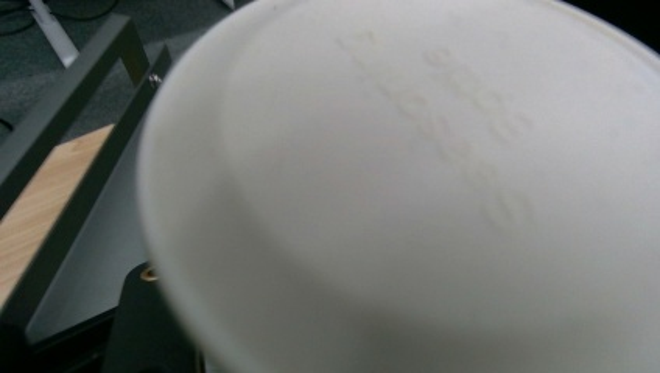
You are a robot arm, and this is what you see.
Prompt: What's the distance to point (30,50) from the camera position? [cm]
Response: Its depth is about 173 cm.

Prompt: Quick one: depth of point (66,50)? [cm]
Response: Its depth is about 170 cm.

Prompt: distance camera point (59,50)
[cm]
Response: The depth is 170 cm.

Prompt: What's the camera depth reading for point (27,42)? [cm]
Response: Depth: 175 cm.

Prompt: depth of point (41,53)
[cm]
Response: 172 cm from the camera.

